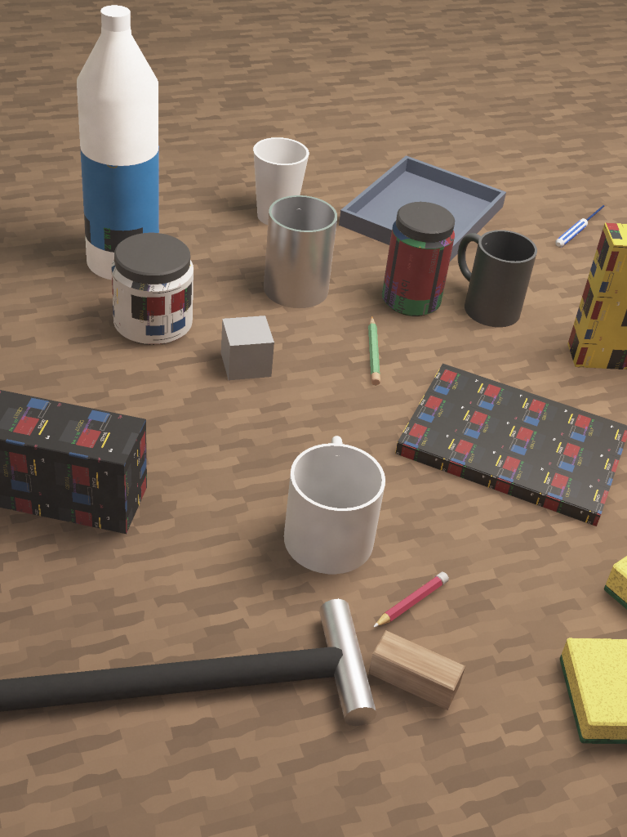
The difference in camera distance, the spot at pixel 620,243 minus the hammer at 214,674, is 0.274 m.
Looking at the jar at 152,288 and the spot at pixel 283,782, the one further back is the jar at 152,288.
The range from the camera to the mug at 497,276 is 1.283 m.
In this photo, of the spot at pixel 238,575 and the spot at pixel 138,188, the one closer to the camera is the spot at pixel 238,575.
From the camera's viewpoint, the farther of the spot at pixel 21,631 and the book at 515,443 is the book at 515,443.
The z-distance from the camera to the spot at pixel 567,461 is 1.137 m.
